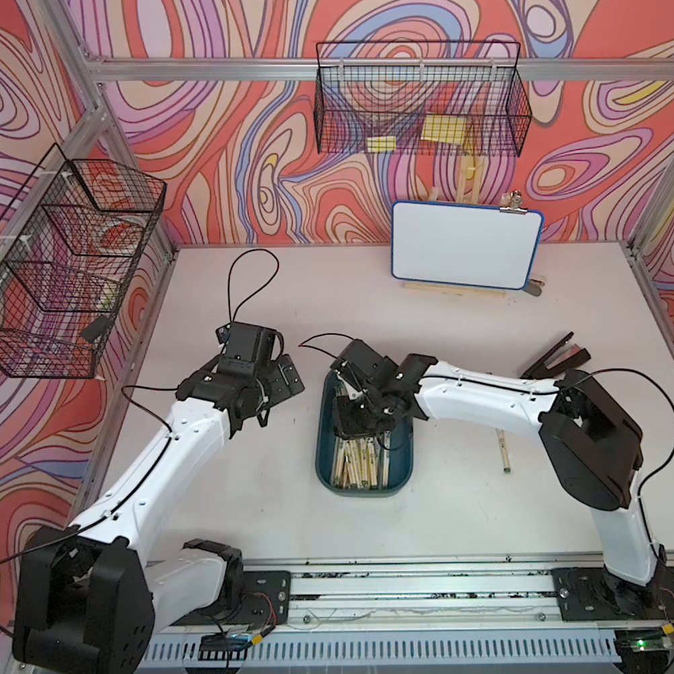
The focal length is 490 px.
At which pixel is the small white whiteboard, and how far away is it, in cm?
(474, 244), 99.9 cm
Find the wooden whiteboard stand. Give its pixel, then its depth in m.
(468, 181), 0.936 m
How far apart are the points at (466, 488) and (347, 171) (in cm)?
70.1
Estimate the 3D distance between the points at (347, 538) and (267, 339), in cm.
38.8
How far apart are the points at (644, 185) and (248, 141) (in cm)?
90.1
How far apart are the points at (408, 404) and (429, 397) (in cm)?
3.9
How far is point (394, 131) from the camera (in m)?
1.039
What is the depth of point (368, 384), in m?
0.692
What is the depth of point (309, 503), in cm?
84.8
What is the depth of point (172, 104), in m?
0.982
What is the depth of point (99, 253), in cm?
84.3
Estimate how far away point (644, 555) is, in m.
0.608
